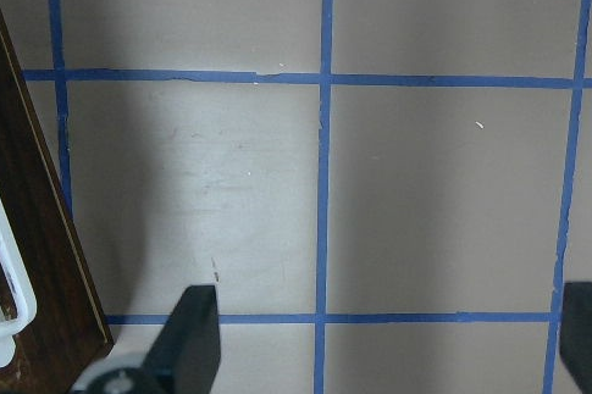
distance camera the drawer located at (x=53, y=245)
[1] 48.8 centimeters
[2] 84.6 centimeters
[1] 48.8 centimeters
Q: lateral offset of the drawer located at (x=53, y=245) from the end effector's fingertips.
[1] 27.1 centimeters left
[2] 27.1 centimeters right
[1] 27.1 centimeters left
